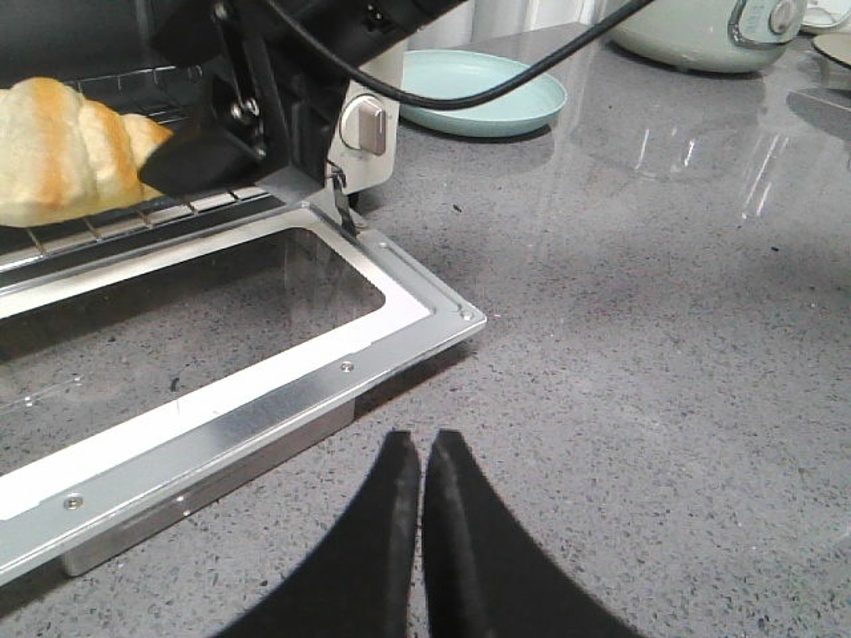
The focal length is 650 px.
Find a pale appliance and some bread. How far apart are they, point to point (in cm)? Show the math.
Pale appliance: pixel (692, 29), depth ≈ 77.8 cm
Bread: pixel (60, 145), depth ≈ 28.0 cm
Difference in the image plane ≈ 52.9 cm
Depth difference = 77.8 − 28.0 = 49.8 cm
Total distance = √(difference in the image plane² + depth difference²) = √(52.9² + 49.8²) = 72.7 cm
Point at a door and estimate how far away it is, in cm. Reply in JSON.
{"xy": [266, 386], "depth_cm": 29.1}
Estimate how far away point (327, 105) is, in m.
0.261
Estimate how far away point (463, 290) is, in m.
0.420
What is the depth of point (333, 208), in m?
0.410
